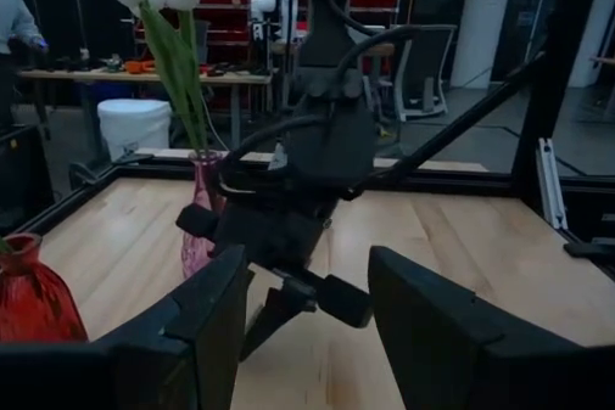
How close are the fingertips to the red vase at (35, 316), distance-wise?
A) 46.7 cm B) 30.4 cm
B)
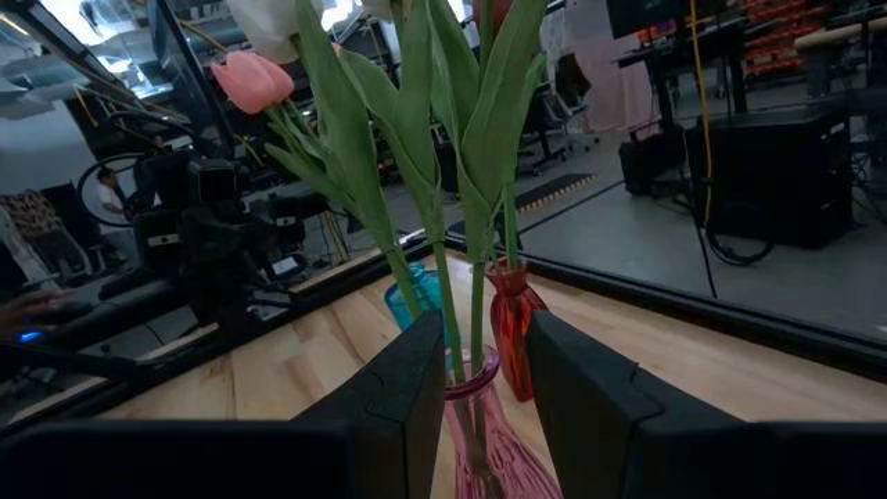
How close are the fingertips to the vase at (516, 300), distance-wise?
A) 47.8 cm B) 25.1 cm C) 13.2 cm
B)
